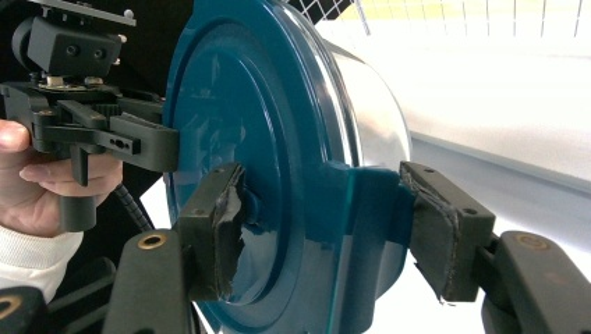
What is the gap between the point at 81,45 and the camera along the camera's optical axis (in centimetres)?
20.0

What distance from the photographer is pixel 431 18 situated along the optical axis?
41.9cm

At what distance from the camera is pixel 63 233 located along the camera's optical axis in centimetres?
26.2

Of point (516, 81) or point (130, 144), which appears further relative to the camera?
point (516, 81)

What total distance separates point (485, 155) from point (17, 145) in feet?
1.11

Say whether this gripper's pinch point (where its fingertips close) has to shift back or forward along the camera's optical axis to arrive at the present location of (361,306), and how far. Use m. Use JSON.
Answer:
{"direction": "back", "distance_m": 0.036}

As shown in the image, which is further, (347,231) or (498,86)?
(498,86)

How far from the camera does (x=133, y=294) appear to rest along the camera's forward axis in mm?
50

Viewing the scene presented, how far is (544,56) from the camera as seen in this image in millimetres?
294

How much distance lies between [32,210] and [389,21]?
0.50 metres

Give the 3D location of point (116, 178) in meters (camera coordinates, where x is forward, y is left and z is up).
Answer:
(0.240, 0.142, -0.010)

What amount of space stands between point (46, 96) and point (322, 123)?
0.20 m

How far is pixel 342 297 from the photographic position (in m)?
0.07

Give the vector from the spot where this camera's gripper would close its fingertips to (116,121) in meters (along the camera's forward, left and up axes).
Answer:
(0.049, 0.104, 0.031)

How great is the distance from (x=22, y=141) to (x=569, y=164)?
0.36m

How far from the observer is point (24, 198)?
0.748 feet

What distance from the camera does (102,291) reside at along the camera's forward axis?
421mm

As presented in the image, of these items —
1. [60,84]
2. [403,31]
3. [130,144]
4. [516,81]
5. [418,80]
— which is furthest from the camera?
[403,31]

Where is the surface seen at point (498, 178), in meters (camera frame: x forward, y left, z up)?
(0.259, -0.175, -0.011)

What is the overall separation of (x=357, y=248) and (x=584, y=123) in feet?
0.91

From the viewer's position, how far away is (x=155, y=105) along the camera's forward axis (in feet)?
0.72

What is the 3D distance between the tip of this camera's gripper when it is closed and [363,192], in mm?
43

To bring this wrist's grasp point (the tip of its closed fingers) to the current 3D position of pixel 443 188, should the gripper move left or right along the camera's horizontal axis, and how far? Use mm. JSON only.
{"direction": "right", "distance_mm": 31}

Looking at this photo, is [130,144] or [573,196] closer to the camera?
[130,144]

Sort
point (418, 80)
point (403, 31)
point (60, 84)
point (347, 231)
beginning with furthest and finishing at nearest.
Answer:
point (403, 31)
point (418, 80)
point (60, 84)
point (347, 231)

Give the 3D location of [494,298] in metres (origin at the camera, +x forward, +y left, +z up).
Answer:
(0.065, -0.043, -0.029)
